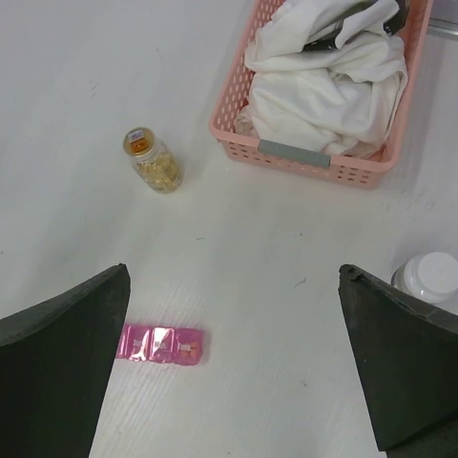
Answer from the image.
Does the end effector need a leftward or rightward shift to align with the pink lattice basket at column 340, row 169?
right

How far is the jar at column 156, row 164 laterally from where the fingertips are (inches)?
3.6 inches left

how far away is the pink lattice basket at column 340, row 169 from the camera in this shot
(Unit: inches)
16.7 inches

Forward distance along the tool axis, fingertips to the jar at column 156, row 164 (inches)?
10.0 inches

